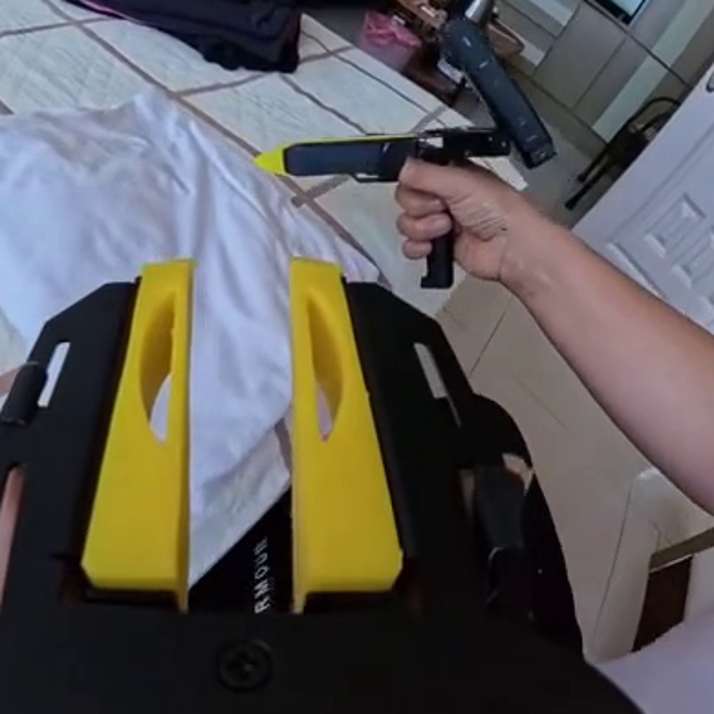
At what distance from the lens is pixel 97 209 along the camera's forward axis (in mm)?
357

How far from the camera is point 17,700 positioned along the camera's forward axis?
0.135 ft

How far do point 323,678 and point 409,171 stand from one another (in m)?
0.34

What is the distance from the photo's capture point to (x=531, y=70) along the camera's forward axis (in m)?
3.13

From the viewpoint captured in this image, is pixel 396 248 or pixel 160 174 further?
pixel 396 248

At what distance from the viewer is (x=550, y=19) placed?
9.518 ft

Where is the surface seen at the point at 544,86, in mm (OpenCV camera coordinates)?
(1370, -1743, 3154)

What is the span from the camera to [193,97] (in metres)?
0.51

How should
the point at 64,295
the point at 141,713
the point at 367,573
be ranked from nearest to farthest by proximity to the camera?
the point at 141,713
the point at 367,573
the point at 64,295

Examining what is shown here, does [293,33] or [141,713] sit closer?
[141,713]

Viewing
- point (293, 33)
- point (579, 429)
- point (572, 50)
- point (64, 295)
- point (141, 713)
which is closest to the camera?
point (141, 713)

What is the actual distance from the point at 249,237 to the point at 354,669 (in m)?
0.41

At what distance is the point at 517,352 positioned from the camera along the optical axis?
5.498 feet

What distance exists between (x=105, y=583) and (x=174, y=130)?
1.625 ft

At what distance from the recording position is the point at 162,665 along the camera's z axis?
4.9 centimetres

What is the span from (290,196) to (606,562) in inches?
56.46

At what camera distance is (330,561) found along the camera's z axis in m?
0.07

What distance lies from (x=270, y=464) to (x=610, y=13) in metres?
3.70

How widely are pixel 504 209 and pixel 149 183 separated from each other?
293 mm

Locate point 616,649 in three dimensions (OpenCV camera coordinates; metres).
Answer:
(0.745, 0.802, 1.251)

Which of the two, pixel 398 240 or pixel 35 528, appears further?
pixel 398 240

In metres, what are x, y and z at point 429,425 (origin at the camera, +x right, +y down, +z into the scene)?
(0.012, 0.012, 0.089)

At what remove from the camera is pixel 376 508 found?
0.08 meters
